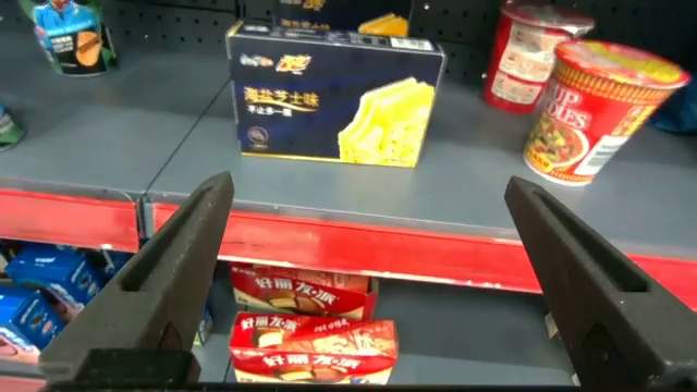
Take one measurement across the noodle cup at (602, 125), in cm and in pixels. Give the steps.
Physical size: about 12.2 cm
Endpoints: (584, 184), (628, 47)
Apparent size = sqrt((628 - 584)^2 + (184 - 47)^2) = 144 px
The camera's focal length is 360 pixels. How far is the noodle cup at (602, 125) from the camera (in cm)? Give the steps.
Distance = focal length * physical size / apparent size = 360 * 12.2 / 144 = 30.5 cm
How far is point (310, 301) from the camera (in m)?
0.613
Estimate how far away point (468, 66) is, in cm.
47.3
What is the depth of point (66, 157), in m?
0.294
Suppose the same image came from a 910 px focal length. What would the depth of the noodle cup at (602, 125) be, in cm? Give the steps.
Distance = focal length * physical size / apparent size = 910 * 12.2 / 144 = 77.1 cm
